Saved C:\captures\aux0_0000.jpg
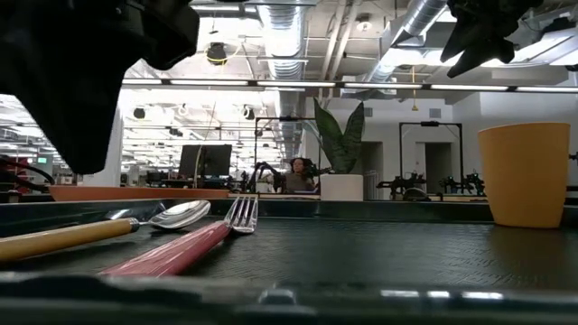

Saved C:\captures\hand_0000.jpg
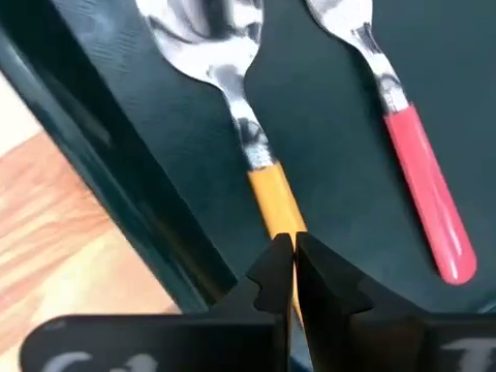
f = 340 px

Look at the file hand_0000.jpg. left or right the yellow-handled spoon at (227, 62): Left
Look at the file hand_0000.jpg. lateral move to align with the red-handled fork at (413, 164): Right: 5.5 cm
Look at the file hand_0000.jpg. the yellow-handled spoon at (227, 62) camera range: 12.9 cm
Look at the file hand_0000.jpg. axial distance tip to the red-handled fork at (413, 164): 4.2 cm
